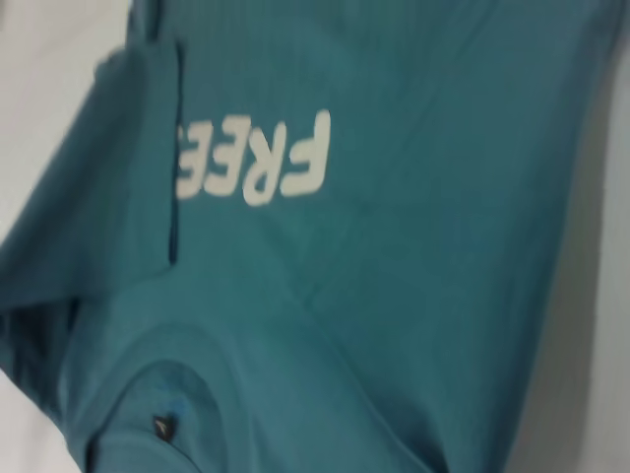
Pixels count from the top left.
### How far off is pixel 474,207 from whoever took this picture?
260 millimeters.

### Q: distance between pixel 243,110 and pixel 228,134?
19 millimeters.

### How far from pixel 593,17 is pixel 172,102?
318 millimeters.

